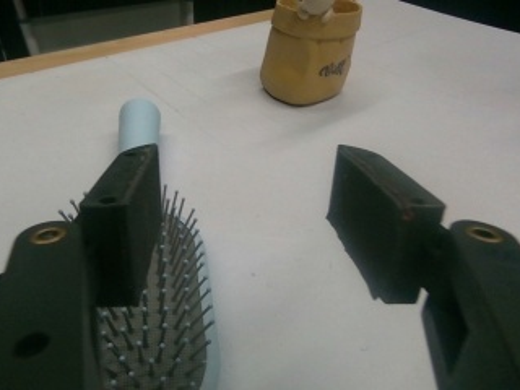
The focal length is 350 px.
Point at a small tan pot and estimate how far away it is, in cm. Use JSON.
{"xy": [306, 60], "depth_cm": 29.6}
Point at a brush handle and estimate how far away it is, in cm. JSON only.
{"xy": [138, 112], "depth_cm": 26.2}
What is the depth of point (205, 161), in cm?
25.8
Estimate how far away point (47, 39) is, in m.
1.524
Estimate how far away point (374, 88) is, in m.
0.359
